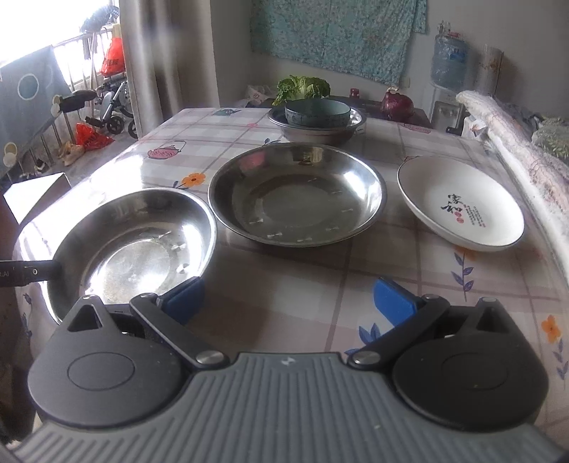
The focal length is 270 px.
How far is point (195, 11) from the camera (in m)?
1.282
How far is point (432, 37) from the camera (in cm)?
144.3
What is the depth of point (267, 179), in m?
0.345
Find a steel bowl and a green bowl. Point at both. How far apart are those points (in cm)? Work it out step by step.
Steel bowl: pixel (293, 195), depth ≈ 32.7 cm
Green bowl: pixel (315, 108), depth ≈ 48.4 cm
Difference in the image plane ≈ 19.0 cm
Depth difference = 48.4 - 32.7 = 15.7 cm
Straight-line distance = √(difference in the image plane² + depth difference²) = √(19.0² + 15.7²) = 24.6 cm
